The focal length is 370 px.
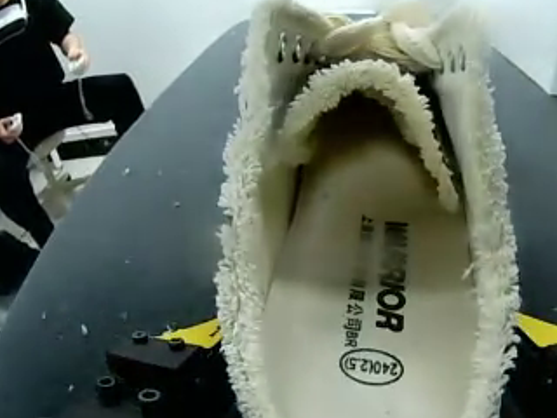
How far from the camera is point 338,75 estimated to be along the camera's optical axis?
0.109 metres

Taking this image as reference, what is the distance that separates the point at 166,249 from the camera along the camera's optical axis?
0.575 ft

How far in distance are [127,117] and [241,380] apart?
1379 mm

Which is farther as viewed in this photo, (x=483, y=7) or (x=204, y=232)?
(x=483, y=7)

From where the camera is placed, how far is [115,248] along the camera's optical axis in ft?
0.596

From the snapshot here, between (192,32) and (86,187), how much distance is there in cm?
133.1

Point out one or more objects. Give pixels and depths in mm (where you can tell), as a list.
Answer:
- shoe (489, 281)
- white insole (362, 281): 110 mm

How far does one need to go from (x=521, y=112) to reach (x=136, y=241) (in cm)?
29.0

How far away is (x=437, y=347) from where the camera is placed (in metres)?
0.087

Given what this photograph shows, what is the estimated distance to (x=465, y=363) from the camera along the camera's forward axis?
0.079 m

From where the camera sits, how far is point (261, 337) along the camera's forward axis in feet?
0.310

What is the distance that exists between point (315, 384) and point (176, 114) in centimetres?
26.6

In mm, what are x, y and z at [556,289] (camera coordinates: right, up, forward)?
(114, -37, 120)

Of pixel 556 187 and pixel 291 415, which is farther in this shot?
pixel 556 187

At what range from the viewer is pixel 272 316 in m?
0.104

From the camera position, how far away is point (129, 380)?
0.080 meters

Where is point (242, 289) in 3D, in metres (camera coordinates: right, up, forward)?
(-0.009, -0.020, 0.090)

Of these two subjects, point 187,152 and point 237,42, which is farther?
point 237,42
